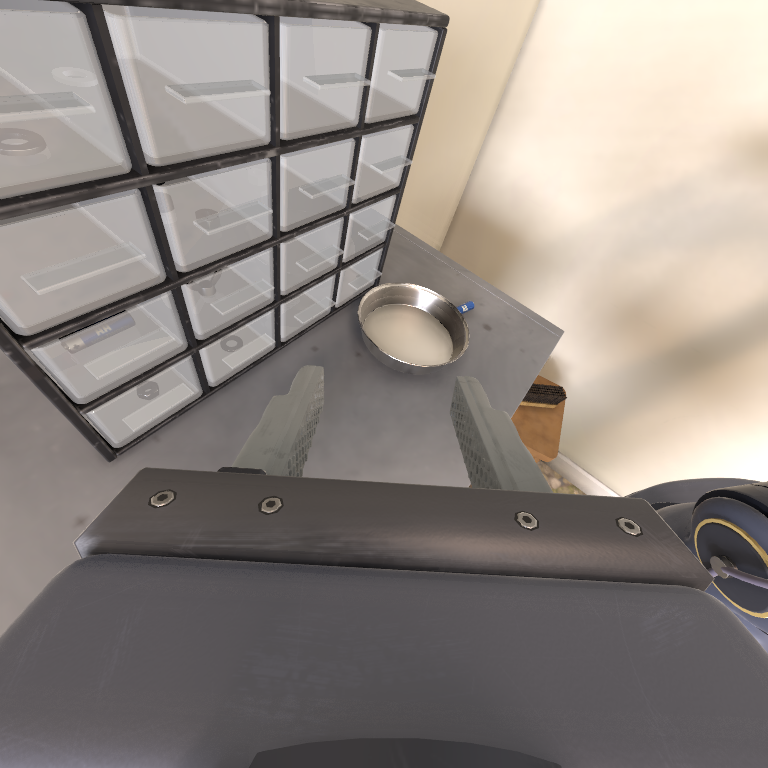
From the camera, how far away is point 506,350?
52.8 centimetres

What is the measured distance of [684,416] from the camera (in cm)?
109.0

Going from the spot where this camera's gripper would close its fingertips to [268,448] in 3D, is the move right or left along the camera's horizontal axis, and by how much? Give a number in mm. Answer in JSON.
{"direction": "left", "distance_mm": 36}

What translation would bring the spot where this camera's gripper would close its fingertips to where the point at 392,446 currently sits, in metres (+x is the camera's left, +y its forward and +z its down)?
(-0.007, 0.225, 0.066)

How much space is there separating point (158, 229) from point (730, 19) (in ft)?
3.470

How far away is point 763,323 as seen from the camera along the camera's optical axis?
33.80 inches

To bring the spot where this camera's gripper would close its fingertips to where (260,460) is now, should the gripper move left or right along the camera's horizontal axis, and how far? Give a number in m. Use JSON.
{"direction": "left", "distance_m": 0.036}

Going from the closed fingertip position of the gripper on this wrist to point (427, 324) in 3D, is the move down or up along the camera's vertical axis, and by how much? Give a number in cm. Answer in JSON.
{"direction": "up", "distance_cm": 8.8}

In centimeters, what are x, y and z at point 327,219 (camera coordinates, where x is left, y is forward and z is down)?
(5.6, 34.8, -16.3)

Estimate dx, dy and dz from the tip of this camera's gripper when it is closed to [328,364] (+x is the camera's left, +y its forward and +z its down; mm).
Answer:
(71, 271, -27)

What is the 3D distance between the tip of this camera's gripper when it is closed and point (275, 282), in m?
0.240

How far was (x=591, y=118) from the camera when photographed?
0.836 meters

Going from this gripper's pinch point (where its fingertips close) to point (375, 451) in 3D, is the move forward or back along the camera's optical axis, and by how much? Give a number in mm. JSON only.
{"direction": "forward", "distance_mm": 217}

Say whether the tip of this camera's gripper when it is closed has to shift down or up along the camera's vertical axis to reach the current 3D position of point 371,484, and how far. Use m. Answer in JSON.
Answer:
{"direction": "down", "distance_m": 0.019}

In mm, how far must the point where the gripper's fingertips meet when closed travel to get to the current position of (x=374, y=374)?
279

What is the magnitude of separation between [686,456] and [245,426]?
140.0 centimetres

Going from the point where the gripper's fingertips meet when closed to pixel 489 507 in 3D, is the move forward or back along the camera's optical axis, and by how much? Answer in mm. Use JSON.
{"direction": "back", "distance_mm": 92}

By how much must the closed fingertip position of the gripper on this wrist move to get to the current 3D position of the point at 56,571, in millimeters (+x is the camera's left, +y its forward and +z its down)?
(246, 99, 137)

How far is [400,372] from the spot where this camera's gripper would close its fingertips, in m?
0.292
